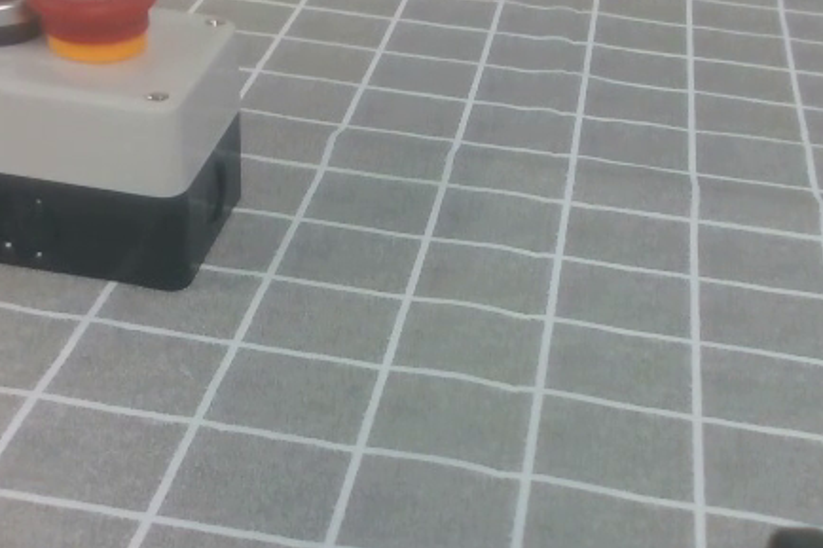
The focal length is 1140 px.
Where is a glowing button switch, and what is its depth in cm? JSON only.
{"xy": [93, 4], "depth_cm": 34.5}
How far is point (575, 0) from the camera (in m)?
0.61
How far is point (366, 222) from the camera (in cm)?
42.5
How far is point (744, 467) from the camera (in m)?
0.34
